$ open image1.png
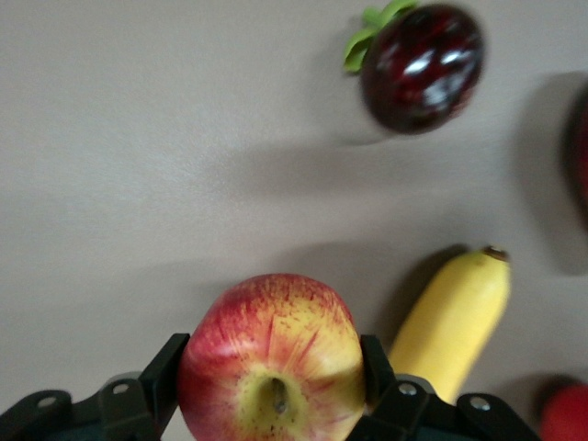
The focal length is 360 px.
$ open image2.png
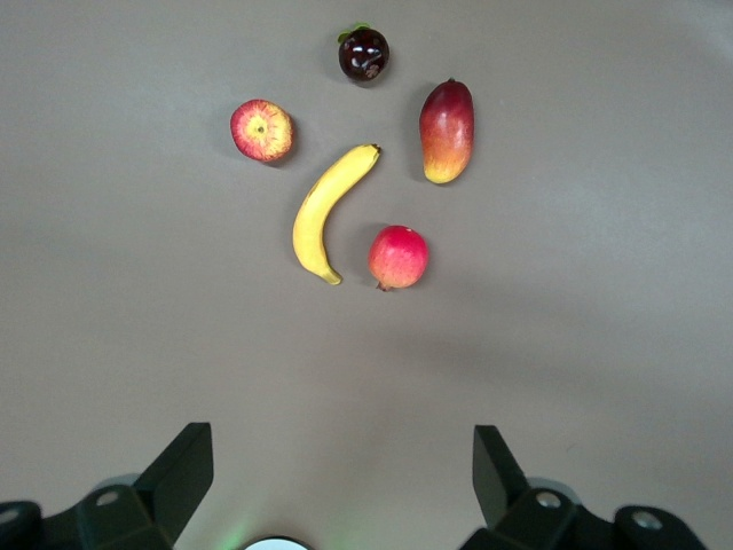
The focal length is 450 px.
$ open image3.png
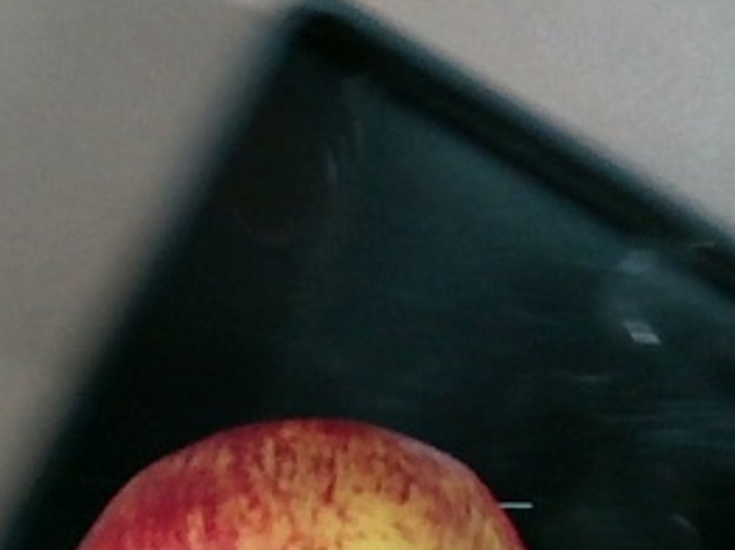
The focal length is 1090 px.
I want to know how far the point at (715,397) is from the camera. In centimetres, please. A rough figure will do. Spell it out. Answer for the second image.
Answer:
Sixty-six centimetres
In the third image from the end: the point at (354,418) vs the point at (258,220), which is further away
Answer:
The point at (258,220)
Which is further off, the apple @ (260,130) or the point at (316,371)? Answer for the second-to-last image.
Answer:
The point at (316,371)
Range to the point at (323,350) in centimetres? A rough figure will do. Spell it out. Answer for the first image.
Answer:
Twelve centimetres
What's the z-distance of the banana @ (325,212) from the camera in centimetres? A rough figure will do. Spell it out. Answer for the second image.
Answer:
Fifty-seven centimetres
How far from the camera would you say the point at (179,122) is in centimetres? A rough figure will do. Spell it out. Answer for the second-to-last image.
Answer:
Fifty-eight centimetres
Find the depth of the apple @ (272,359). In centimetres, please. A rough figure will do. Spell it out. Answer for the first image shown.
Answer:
Twelve centimetres
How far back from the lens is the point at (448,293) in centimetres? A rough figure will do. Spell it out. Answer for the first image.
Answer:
Twenty centimetres
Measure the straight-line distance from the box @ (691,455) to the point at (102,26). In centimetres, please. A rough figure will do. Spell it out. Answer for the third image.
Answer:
Twenty-seven centimetres
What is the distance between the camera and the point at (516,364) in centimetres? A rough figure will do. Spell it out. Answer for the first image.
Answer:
Twenty-four centimetres
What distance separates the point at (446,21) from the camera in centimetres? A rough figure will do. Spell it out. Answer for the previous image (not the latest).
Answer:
Fifty-six centimetres
